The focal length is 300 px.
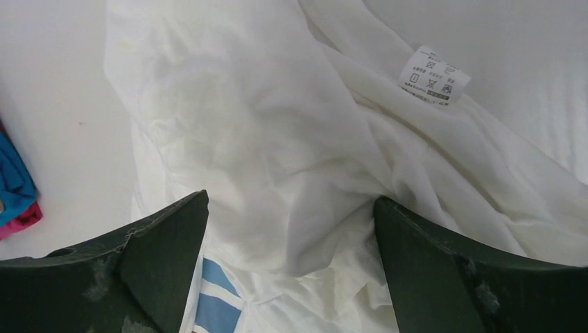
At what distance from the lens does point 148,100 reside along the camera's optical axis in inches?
7.12

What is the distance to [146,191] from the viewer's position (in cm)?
23.8

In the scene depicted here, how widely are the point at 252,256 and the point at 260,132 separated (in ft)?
0.219

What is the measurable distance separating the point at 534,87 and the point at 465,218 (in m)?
0.056

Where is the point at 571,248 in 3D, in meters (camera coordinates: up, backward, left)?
(-0.032, -0.118, -0.110)

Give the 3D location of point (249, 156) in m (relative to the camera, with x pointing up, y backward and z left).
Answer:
(0.006, -0.154, 0.024)

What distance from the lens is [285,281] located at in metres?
0.163

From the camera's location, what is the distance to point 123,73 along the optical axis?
20.2 centimetres

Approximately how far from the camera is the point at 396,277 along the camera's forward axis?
0.117 m

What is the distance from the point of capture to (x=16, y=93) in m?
0.304

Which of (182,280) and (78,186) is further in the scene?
(78,186)

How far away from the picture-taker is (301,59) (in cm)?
13.7

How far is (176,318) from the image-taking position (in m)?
0.112

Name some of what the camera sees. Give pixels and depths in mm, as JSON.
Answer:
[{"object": "care label", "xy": [433, 75], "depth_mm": 125}]

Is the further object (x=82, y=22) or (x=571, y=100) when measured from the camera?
(x=82, y=22)

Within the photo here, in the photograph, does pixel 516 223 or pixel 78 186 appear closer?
pixel 516 223

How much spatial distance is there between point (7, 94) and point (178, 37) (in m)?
0.279

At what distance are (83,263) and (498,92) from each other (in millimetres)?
143
